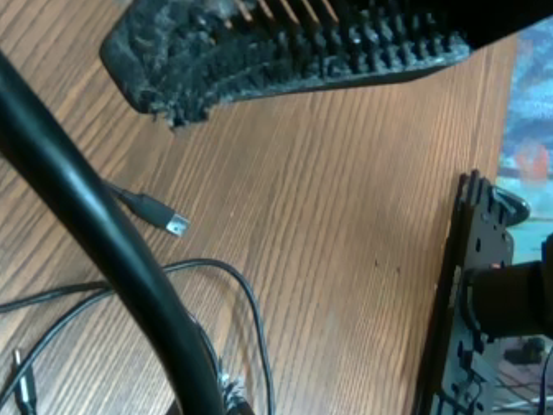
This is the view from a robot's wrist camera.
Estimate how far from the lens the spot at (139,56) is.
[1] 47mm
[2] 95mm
2
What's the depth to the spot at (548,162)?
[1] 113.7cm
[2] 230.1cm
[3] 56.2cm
1
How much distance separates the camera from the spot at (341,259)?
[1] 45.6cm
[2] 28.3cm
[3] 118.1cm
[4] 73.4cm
1
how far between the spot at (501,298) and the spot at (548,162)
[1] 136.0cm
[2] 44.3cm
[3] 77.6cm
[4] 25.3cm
3
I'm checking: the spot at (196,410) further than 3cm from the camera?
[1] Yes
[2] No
1
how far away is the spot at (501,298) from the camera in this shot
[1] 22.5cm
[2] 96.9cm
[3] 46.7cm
3
